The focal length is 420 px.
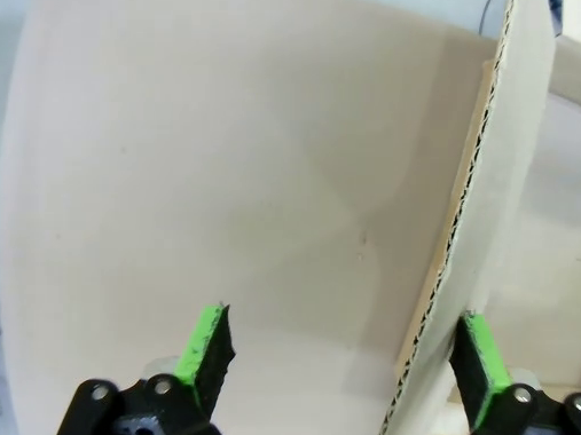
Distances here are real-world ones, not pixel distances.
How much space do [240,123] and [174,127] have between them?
0.05m

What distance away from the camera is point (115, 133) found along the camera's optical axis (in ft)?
0.98

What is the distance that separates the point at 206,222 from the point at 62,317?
0.562 feet

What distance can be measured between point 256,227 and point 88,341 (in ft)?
0.63

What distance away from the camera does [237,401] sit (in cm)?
33.5

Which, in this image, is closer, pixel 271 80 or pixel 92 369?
pixel 271 80

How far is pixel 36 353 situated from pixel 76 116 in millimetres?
232

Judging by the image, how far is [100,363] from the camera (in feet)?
1.11

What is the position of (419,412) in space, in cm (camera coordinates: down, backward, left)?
(8.1, -15.2, -5.2)

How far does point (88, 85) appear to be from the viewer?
0.29 m

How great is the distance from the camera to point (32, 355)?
1.128ft

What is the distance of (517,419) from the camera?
0.269ft

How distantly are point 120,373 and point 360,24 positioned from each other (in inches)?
13.87

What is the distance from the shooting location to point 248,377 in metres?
0.33

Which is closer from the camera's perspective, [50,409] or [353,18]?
[353,18]

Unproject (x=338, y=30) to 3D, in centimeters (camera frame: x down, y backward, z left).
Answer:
(-13.5, -27.6, -3.3)

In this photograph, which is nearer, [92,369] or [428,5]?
[428,5]

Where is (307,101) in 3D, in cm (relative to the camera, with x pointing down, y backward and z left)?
(-8.3, -28.7, -1.2)

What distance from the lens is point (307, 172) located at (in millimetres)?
297

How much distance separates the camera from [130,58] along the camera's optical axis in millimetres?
288

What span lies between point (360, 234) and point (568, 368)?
0.802 ft
